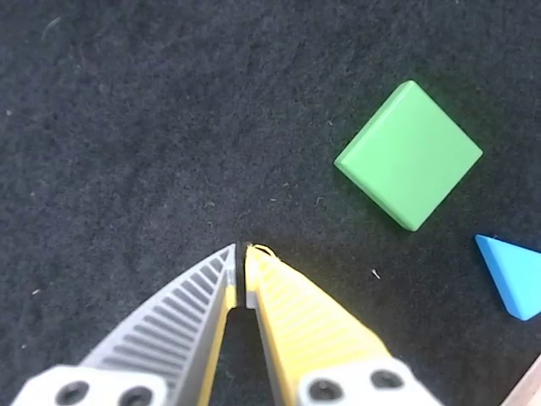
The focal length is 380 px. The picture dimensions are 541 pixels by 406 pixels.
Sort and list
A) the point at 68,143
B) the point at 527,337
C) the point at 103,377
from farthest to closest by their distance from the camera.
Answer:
the point at 527,337 > the point at 68,143 > the point at 103,377

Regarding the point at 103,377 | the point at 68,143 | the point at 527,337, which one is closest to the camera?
the point at 103,377

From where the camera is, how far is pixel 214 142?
0.124 meters

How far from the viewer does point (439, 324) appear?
13.8cm

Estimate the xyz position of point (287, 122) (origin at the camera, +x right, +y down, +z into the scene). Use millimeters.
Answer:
(9, -25, 126)

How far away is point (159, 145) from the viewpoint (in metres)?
0.123

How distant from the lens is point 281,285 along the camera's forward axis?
107 millimetres

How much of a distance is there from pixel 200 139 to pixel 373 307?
83 millimetres

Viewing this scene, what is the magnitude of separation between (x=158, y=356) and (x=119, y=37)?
0.306 ft

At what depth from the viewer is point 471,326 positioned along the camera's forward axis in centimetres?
14.0

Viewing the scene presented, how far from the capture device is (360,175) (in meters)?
0.123

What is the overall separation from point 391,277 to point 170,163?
8.5 centimetres

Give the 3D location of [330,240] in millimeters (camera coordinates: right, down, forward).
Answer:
(24, 14, 131)

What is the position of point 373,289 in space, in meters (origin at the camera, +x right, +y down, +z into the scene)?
(0.039, 0.032, 0.135)

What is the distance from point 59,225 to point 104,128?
3.4 cm

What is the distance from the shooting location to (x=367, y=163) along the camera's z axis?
123 mm

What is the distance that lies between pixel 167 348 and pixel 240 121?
0.235 feet

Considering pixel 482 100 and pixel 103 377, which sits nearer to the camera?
pixel 103 377

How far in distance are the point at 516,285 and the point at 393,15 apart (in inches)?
4.00

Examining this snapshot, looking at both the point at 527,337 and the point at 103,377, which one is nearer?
the point at 103,377

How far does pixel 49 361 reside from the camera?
12.7cm

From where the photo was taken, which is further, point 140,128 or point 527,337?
point 527,337

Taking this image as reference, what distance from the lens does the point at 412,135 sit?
0.405 feet
